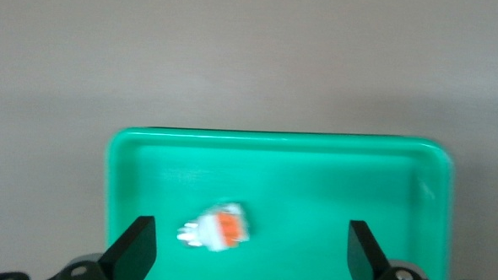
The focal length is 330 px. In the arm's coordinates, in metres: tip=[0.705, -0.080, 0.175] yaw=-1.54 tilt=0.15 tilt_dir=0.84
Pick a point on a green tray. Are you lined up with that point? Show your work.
Green tray: pixel (300, 185)
Going straight down, the gripper lands at: (281, 177)
Gap right in the picture ≈ 0.020 m
Gap up in the picture ≈ -0.008 m
Picture right, in the arm's axes = (cos(yaw), sin(yaw)) = (cos(-1.54), sin(-1.54)) = (0.031, -1.000)
Picture up, in the arm's axes = (-sin(yaw), cos(yaw)) = (1.000, 0.031)
Move = gap right · picture right + gap up · picture up = 0.020 · (0.031, -1.000) + (-0.008) · (1.000, 0.031) = (-0.007, -0.020) m
Goal = tip + move = (0.705, -0.080) + (-0.007, -0.020) = (0.698, -0.100) m
Length of the move = √((-0.007)² + (-0.020)²) = 0.021 m
Lined up (within 0.02 m)? 0.021 ≥ 0.02, so no
